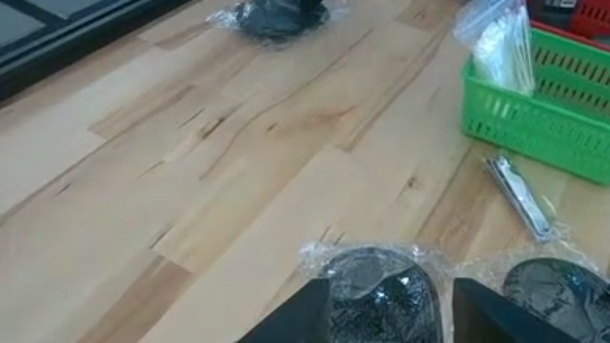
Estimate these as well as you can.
- farther from viewpoint the spot at pixel (305, 164) vs the spot at pixel (214, 52): spot at pixel (214, 52)
- distance from camera to the spot at pixel (551, 83) (cm): 44
- depth at the spot at pixel (565, 144) (cm): 37
- distance from camera to the spot at pixel (269, 55) (cm): 48
